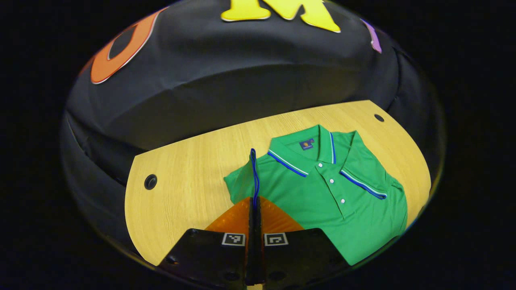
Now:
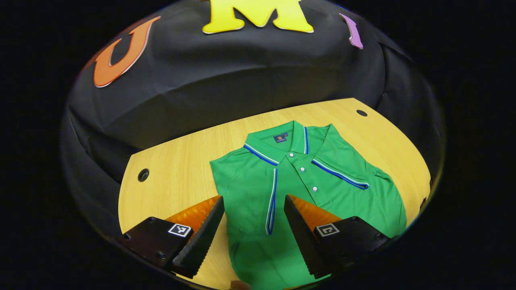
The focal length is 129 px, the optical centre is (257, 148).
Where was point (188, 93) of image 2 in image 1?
[201, 89]
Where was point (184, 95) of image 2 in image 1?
[196, 91]
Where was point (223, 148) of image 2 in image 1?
[244, 153]
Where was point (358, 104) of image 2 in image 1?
[375, 107]
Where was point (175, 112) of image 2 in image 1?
[185, 110]
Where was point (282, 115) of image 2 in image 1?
[305, 117]
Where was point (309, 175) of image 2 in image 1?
[338, 187]
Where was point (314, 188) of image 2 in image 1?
[342, 200]
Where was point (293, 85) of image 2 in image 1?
[317, 85]
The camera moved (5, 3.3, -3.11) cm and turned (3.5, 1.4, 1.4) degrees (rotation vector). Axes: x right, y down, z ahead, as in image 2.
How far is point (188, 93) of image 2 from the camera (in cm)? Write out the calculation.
Match in image 1: (201, 89)
Lens distortion: too large to triangulate
Depth by eye: about 28.9 cm
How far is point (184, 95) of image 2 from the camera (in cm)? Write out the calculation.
Match in image 1: (196, 91)
Lens distortion: too large to triangulate
Depth by eye: about 28.9 cm
